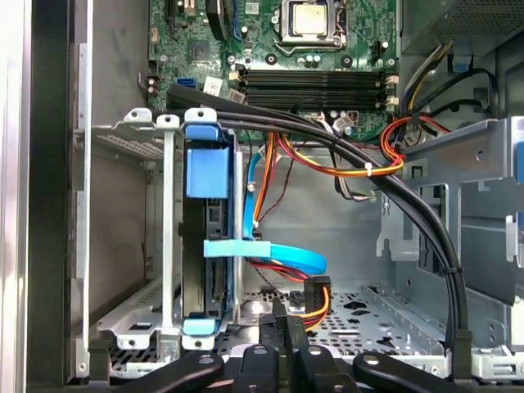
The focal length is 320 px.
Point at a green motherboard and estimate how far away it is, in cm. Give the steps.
Location: (186, 51)
Edges: (149, 54), (396, 54)
Size in pixels = 396 - 149 = 247 px
Real size ≈ 24.7 cm
Depth = focal length × real size / size in pixels = 320 × 24.7 / 247 = 32.0 cm
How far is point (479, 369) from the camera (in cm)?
16.7
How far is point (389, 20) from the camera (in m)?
0.323
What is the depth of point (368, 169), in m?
0.234
